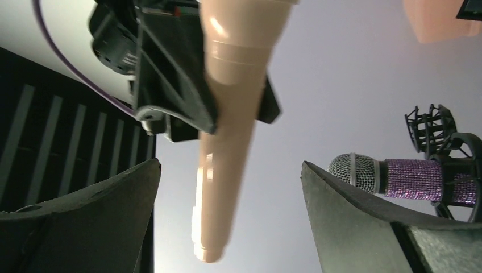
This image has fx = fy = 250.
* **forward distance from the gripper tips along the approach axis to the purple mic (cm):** 4.1
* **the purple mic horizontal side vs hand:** right
